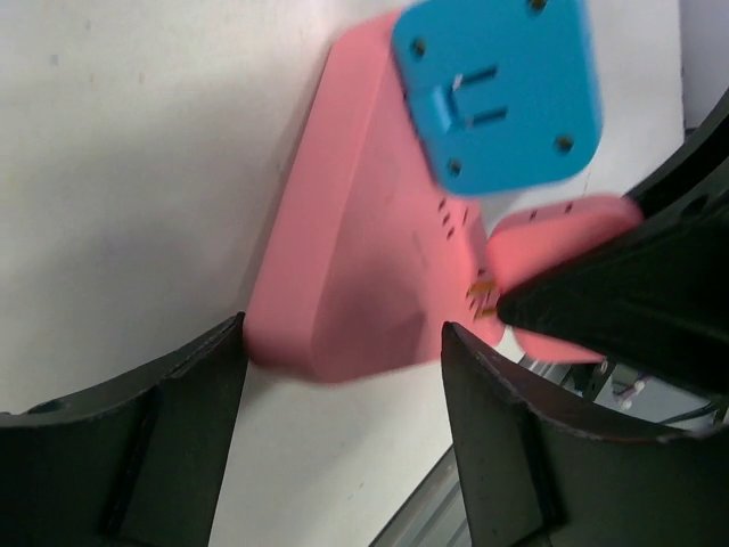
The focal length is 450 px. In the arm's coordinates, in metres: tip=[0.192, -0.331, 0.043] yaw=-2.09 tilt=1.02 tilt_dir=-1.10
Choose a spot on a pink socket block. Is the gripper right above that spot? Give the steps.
Pink socket block: pixel (373, 261)
Going straight down, the gripper lands at: (345, 329)
Gap right in the image ≈ 0.000 m
Gap up in the image ≈ 0.023 m
Image right, in the arm's axes = (cos(yaw), sin(yaw)) = (cos(-2.09), sin(-2.09)) = (-0.496, -0.868)
Image up, in the arm's axes = (-sin(yaw), cos(yaw)) = (0.868, -0.496)
Move = gap right × image right + gap up × image up = 0.000 × (-0.496, -0.868) + 0.023 × (0.868, -0.496) = (0.020, -0.011) m
Target = tip + move = (0.192, -0.331) + (0.020, -0.011) = (0.212, -0.342) m
Distance to move = √(0.020² + (-0.011)²) = 0.023 m
Lined up (within 0.02 m)? 0.023 ≥ 0.02, so no
